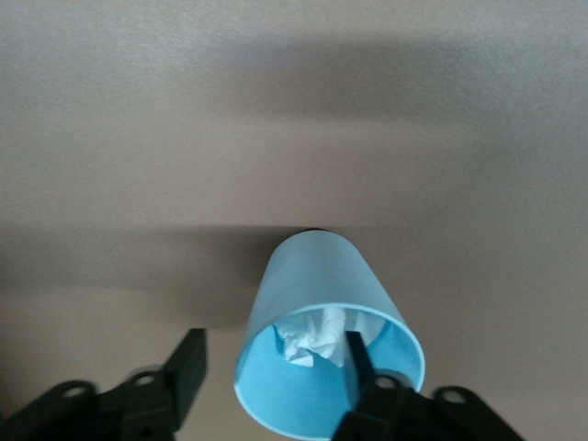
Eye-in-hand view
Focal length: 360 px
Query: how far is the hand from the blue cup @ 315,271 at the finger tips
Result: Close to 4.7 centimeters.
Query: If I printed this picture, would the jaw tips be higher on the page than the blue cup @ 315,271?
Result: No.
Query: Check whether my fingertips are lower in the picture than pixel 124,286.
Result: Yes.
